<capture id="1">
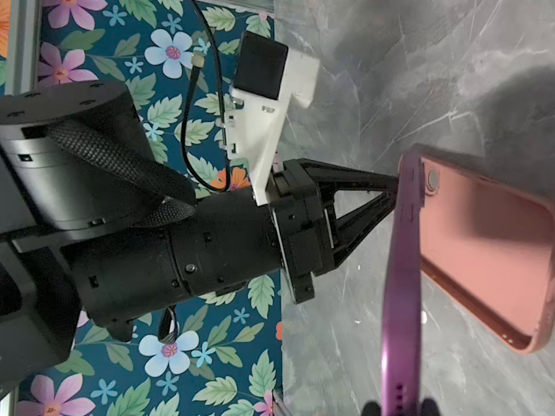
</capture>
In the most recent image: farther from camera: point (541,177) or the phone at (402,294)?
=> Point (541,177).
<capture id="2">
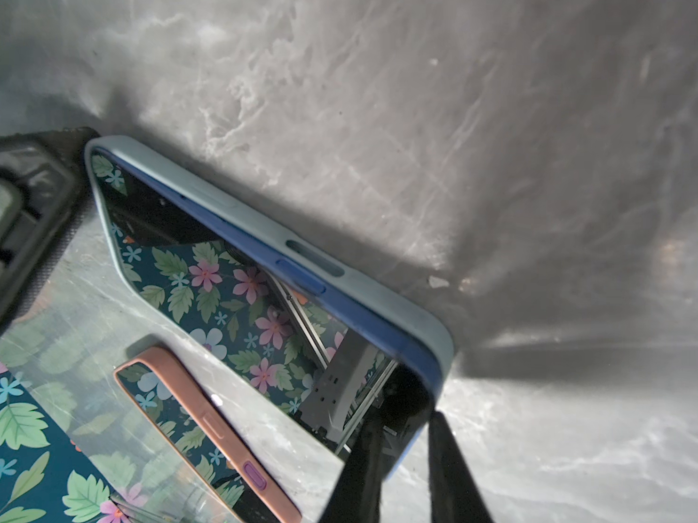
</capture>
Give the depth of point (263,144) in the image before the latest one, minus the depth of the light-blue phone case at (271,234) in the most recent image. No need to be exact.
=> 133 mm.
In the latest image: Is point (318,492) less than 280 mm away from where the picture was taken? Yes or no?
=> Yes.
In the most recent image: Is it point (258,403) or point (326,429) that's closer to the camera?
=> Point (326,429).
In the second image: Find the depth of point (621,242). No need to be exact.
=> 60 mm.
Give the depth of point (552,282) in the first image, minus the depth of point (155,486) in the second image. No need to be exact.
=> -264 mm.
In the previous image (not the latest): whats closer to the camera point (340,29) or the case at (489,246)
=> The case at (489,246).
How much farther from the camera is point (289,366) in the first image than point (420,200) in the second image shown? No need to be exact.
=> 596 mm.
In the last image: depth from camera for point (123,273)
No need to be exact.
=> 146 mm.
